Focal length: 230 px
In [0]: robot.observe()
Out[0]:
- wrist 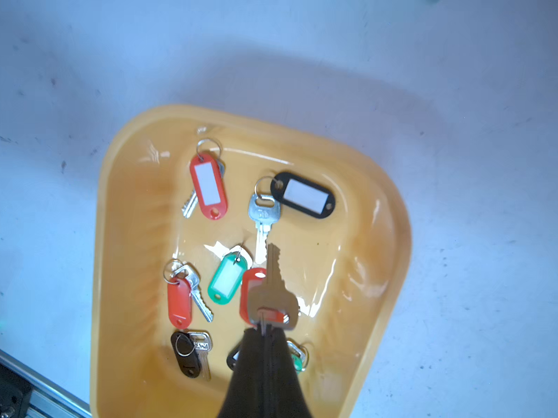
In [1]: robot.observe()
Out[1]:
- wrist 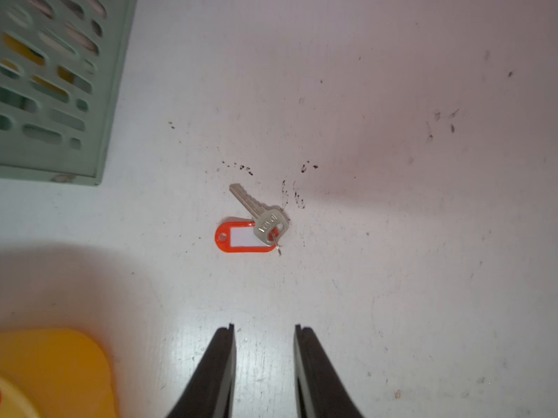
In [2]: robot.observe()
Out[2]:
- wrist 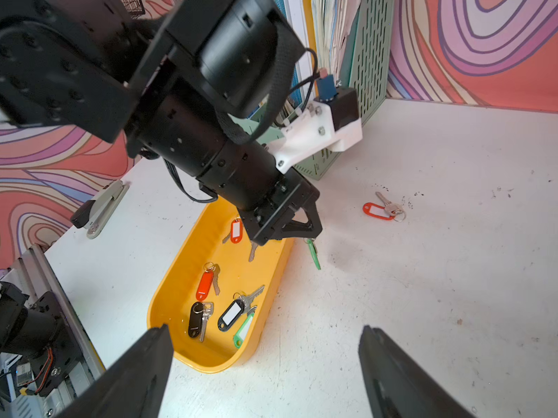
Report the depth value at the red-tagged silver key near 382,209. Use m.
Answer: 0.389 m
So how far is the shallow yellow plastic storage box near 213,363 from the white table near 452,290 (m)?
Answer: 0.310 m
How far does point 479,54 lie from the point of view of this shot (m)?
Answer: 0.424 m
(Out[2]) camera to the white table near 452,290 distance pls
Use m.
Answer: 0.304 m
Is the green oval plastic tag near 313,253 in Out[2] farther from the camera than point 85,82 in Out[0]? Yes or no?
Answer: Yes
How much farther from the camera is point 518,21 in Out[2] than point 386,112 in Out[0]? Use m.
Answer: 0.215 m
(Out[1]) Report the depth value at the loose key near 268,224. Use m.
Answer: 0.181 m
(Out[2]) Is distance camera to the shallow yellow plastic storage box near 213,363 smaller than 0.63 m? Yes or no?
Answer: Yes
